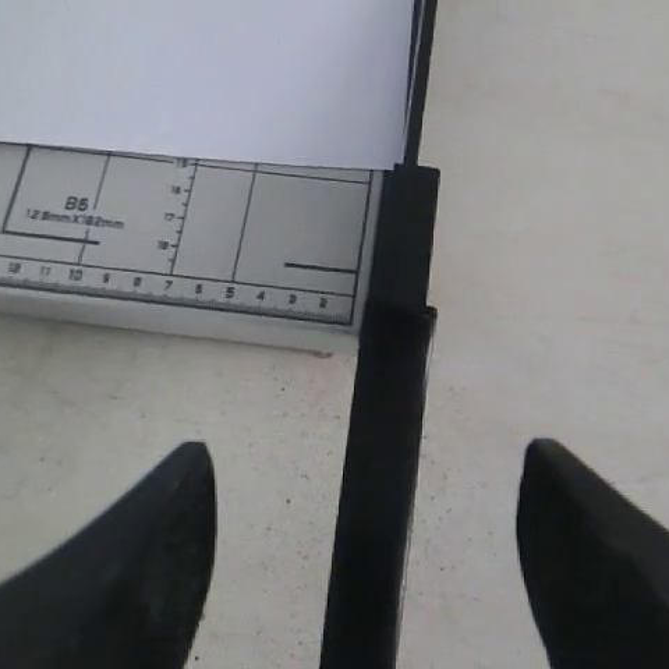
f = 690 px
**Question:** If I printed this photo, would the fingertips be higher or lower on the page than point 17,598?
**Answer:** Higher.

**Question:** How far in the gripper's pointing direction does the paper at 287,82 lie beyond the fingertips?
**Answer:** 156 millimeters.

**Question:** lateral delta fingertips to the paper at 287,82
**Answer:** Left: 28 millimeters.

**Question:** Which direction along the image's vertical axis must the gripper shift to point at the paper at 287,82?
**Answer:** Up.

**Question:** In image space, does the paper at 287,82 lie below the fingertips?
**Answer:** No.

